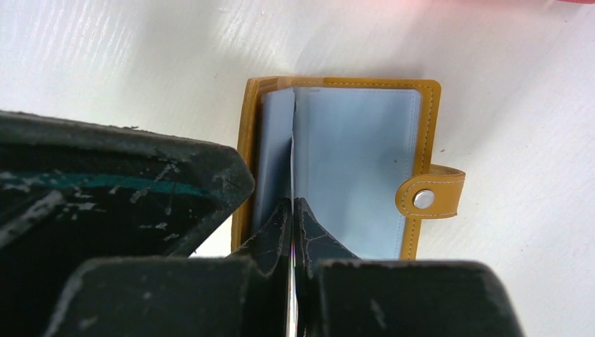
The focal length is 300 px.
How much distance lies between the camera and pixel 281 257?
0.077m

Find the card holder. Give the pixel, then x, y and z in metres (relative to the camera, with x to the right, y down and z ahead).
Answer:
(337, 161), at (0.021, -0.004, 0.152)

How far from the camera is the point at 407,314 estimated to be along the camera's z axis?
0.030 metres

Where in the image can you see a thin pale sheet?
[291,154]

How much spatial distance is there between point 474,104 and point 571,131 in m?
0.058

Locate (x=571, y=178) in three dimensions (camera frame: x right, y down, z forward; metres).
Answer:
(0.162, 0.005, 0.177)

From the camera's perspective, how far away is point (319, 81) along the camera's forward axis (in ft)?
0.531

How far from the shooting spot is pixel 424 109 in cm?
14.2

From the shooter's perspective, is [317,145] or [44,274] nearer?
[44,274]

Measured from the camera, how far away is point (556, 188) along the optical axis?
0.179 meters

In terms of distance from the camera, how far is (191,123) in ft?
0.579

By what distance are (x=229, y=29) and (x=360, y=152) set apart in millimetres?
96

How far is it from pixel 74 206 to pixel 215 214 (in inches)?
1.02

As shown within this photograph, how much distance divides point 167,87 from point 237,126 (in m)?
0.045

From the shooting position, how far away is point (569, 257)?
0.191 m

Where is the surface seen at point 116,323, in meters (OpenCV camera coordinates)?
(-0.018, 0.015, 0.030)

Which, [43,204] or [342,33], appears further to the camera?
[342,33]

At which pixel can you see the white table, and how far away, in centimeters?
(104, 55), 16.8 centimeters

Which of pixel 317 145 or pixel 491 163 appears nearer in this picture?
pixel 317 145

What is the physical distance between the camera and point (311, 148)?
15.4 cm
